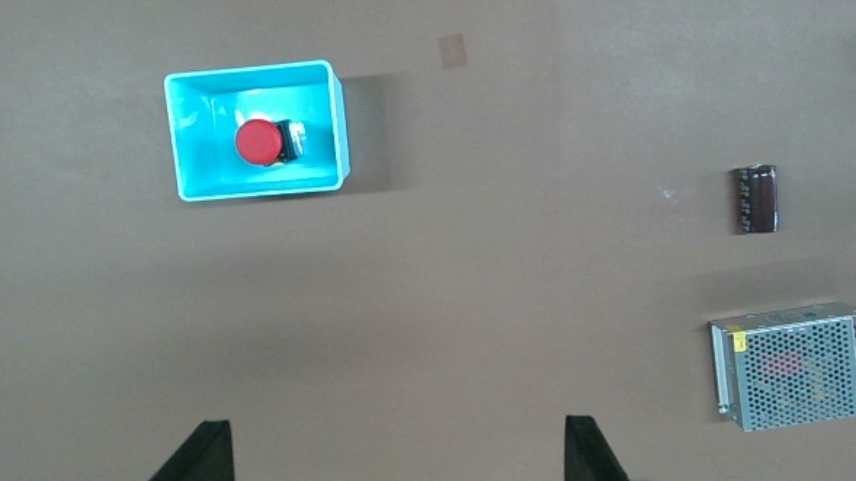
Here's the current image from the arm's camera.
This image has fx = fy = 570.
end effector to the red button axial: 12 inches
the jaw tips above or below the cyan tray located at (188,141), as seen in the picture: below
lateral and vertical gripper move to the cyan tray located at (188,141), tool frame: left 8 inches, up 4 inches
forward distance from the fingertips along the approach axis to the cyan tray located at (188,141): 13 inches
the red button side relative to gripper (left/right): left
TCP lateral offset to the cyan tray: left 8 inches
